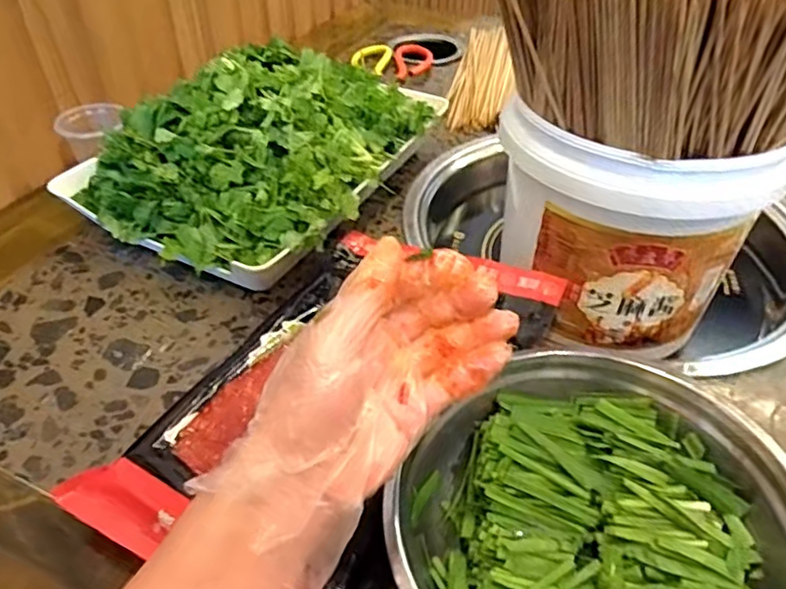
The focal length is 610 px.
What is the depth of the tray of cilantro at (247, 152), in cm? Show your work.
Opposite edges: (47, 188), (446, 101)
Real size ≈ 38.3 cm
Size in the image = √((446 − 47)² + (188 − 101)²) = 408 px
Distance from the camera = focal length × real size ÷ size in the image = 610 × 38.3 ÷ 408 = 57.3 cm
